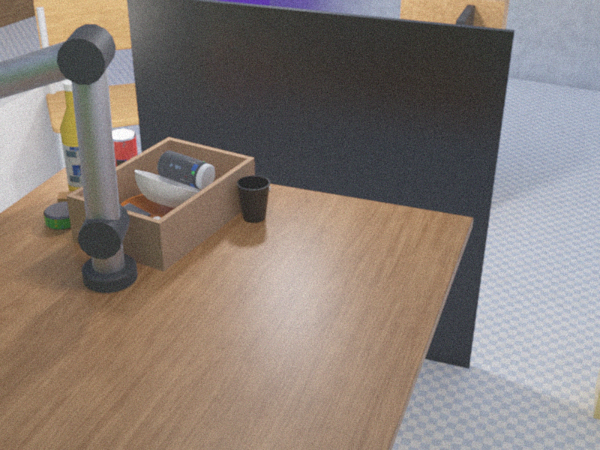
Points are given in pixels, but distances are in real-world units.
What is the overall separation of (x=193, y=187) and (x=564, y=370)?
54.81 inches

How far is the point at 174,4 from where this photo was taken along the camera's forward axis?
2386mm

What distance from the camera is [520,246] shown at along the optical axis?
3294mm

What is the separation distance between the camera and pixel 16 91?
1.578 meters

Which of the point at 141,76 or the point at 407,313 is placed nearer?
the point at 407,313

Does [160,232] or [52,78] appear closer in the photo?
[52,78]

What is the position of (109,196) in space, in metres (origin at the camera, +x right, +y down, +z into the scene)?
(-0.381, -0.056, 1.647)

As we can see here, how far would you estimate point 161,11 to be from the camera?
241.0 centimetres

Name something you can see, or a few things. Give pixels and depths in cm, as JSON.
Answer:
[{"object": "bowl", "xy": [163, 190], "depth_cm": 186.1}, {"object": "can", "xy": [57, 216], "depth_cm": 194.2}]

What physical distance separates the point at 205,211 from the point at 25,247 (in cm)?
41.6

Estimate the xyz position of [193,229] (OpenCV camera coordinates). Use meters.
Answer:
(-0.241, 0.009, 1.862)

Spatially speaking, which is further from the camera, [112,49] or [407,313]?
[407,313]

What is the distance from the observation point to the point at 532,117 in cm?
449.7

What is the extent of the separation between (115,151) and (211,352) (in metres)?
0.813

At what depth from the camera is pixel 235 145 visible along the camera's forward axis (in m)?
2.538

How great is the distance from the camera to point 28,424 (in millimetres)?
1382

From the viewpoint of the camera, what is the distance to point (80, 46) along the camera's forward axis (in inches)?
58.05

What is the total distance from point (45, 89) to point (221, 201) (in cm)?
188.2
